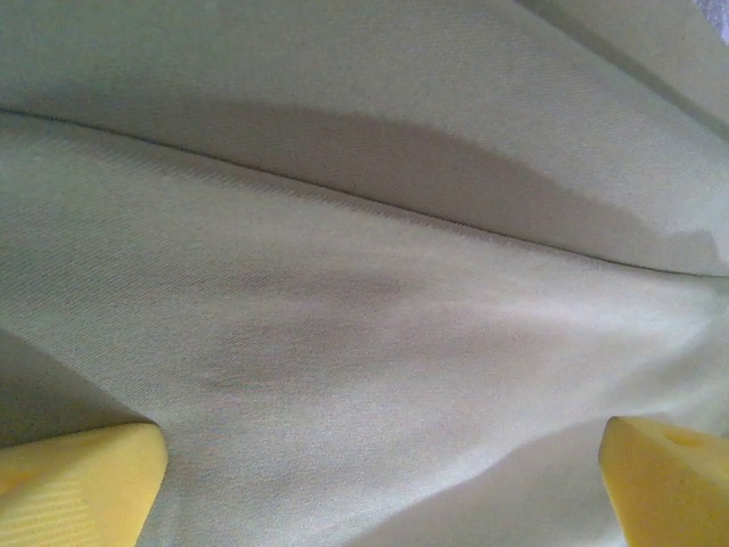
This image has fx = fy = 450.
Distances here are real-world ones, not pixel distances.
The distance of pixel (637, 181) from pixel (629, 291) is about 45 mm.
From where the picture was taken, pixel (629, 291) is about 157 mm away.
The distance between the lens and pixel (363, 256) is 96 mm.
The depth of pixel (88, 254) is 70 mm.
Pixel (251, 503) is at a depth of 115 mm.
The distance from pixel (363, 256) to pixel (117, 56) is 55 mm.
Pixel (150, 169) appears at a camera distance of 68 mm.
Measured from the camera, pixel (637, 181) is 130 mm away.
